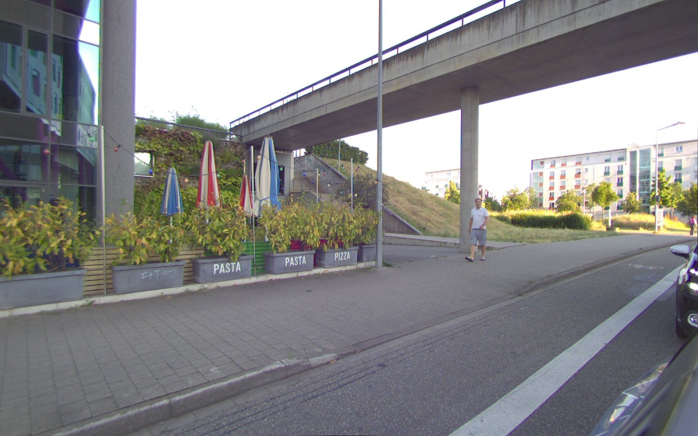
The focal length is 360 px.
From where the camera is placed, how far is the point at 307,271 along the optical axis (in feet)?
25.7

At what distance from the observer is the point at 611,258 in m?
10.9

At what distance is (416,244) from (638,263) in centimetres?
755

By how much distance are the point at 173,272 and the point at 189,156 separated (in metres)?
15.2

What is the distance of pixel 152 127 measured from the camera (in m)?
18.3

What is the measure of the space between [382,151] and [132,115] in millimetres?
5599

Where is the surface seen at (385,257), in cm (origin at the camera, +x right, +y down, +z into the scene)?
(121, 125, 1074)

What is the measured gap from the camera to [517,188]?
234 feet

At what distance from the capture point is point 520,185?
71160 mm

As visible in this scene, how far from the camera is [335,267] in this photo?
8341mm

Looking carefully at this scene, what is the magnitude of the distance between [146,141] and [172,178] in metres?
4.12

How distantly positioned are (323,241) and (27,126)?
33.8ft

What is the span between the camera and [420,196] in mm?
28824

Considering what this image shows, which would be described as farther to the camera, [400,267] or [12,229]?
[400,267]

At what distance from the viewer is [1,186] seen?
10918mm

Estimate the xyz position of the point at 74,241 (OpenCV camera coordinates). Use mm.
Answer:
(-3815, 376, 5101)

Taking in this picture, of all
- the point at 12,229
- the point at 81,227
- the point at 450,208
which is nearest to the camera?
the point at 12,229

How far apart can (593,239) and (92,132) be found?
20.7m

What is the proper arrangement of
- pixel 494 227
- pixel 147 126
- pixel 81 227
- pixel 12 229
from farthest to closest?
pixel 494 227, pixel 147 126, pixel 81 227, pixel 12 229

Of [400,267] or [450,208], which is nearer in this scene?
[400,267]

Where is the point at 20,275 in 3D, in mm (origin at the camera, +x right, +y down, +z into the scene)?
(-4208, 771, 4693)

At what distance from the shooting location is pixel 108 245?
5850 mm

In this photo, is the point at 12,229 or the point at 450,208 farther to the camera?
the point at 450,208
